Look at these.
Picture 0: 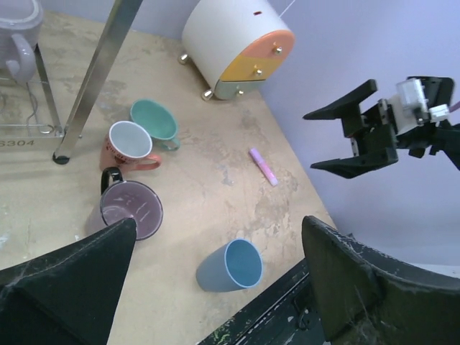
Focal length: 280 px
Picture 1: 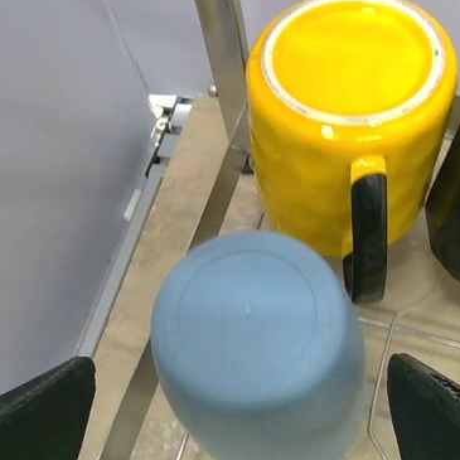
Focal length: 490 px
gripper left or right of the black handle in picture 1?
left
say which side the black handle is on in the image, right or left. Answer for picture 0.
left
